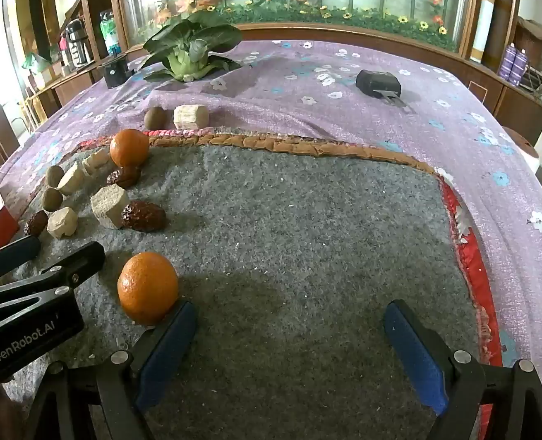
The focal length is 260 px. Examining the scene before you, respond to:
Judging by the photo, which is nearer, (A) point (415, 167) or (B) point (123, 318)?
(B) point (123, 318)

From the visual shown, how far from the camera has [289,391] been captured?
0.09 metres

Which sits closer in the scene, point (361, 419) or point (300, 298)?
point (361, 419)

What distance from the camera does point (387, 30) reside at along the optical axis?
885 millimetres

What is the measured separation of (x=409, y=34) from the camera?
86.1 centimetres

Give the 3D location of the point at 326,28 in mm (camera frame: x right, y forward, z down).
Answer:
(235, 910, -891)

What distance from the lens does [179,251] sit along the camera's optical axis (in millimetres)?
139

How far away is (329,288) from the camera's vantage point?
0.12 metres

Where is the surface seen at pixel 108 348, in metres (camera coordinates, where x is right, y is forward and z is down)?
(-0.087, 0.101, 0.065)

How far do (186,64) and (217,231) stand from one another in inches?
12.24

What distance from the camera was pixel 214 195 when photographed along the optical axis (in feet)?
0.54

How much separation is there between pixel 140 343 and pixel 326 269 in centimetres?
9.3

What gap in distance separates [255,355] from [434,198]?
5.67 inches

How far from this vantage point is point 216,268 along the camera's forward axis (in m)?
0.13

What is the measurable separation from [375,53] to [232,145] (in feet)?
1.57

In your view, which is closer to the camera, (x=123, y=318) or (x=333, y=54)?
(x=123, y=318)

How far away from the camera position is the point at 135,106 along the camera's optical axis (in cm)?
30.5

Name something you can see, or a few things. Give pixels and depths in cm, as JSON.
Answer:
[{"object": "purple flowered cloth", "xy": [490, 127], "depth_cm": 23.7}]
